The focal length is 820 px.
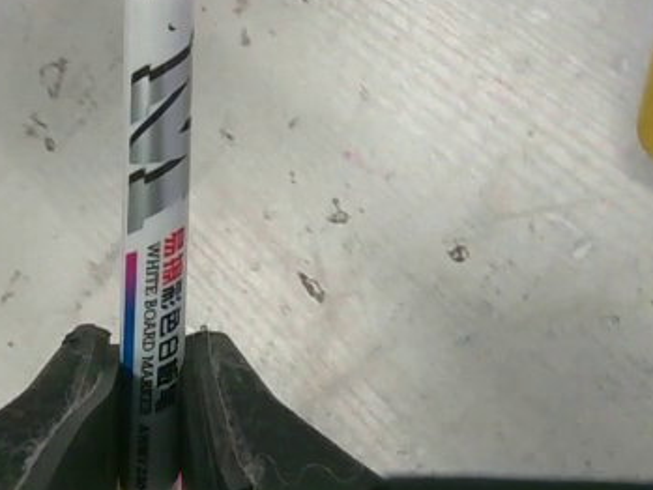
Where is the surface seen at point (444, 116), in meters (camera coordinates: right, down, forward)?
(0.033, -0.038, 0.250)

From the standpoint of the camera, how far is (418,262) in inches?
9.87

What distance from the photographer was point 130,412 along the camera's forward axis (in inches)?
4.82

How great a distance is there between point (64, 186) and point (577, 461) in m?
0.18

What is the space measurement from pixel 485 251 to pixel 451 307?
19mm

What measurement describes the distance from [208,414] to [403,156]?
16.7 centimetres

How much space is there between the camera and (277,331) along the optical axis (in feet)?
0.86

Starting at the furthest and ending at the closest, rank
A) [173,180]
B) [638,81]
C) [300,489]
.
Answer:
1. [638,81]
2. [173,180]
3. [300,489]

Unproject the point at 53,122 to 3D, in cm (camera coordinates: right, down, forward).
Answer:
(-9.9, -4.5, 28.4)

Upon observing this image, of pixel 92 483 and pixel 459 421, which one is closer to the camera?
pixel 92 483

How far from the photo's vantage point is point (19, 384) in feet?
0.93

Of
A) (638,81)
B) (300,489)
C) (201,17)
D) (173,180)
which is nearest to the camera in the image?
(300,489)

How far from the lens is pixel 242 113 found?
0.27 m

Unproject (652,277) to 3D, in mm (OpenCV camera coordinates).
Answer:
(85, 9, 236)

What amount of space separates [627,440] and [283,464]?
0.18 metres

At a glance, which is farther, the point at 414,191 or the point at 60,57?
the point at 60,57

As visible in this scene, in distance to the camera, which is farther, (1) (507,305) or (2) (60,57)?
(2) (60,57)

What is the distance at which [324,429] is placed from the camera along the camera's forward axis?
25.7cm

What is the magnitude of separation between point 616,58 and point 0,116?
20.5cm

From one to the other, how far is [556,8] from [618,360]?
0.323 feet

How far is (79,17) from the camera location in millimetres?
282

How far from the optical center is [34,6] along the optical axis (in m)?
0.29

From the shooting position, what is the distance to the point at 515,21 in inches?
9.67
